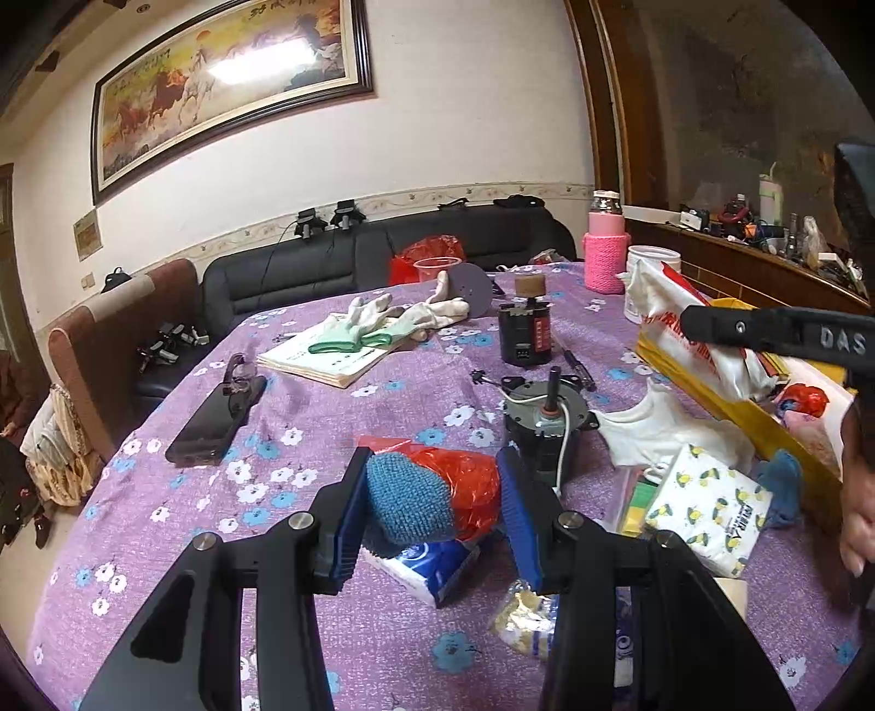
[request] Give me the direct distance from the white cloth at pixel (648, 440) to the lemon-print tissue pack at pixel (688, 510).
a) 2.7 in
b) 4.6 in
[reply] a
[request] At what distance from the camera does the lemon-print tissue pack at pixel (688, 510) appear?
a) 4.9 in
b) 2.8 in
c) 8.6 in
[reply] a
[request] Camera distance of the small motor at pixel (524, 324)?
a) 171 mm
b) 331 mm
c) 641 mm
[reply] b
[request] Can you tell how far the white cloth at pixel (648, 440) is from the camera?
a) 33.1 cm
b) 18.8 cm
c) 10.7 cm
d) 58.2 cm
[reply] b
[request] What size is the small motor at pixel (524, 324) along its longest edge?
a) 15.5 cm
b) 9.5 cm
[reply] b
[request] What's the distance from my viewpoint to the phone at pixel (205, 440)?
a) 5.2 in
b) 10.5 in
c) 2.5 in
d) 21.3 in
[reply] b
